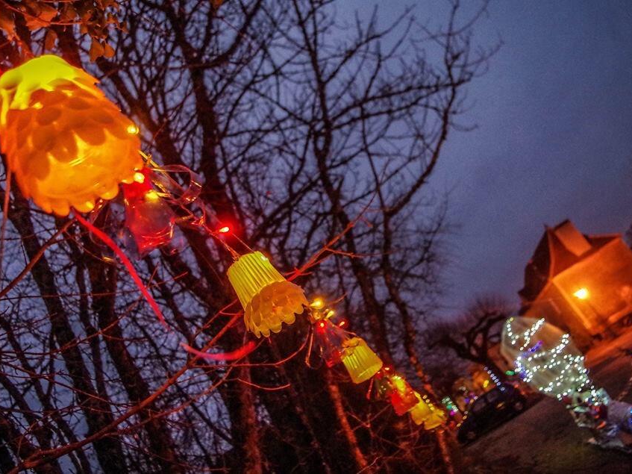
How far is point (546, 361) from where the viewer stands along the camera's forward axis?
532 inches

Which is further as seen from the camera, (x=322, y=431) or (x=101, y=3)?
(x=322, y=431)

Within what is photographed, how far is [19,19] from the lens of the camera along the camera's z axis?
93.5 inches

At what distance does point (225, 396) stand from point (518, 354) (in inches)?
487

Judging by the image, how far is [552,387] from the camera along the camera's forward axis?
12879 millimetres

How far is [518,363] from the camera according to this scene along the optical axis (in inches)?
567

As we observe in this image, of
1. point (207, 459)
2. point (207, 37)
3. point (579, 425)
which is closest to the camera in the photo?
point (207, 37)

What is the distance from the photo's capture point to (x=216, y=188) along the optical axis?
7.92 metres

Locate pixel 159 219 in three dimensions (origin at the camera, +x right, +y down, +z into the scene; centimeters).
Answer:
(-70, -8, 207)

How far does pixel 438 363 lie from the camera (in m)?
38.7

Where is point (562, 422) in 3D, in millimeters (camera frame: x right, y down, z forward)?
(6926, 5225, 12677)

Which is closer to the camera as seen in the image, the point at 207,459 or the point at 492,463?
the point at 207,459

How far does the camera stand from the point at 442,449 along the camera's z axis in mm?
7935

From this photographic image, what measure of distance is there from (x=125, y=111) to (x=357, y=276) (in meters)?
5.14

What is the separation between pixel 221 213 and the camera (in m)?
7.64

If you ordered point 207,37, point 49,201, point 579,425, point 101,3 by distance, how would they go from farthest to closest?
point 579,425 > point 207,37 > point 101,3 > point 49,201

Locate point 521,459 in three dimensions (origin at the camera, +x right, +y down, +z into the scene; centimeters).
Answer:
(513, 554, 1127)

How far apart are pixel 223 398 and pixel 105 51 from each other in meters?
4.27

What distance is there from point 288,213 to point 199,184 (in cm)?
663

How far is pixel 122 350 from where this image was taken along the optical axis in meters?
5.17

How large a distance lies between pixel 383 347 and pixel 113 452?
5176 mm

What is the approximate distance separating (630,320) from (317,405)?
973 inches

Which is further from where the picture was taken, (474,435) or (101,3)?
(474,435)
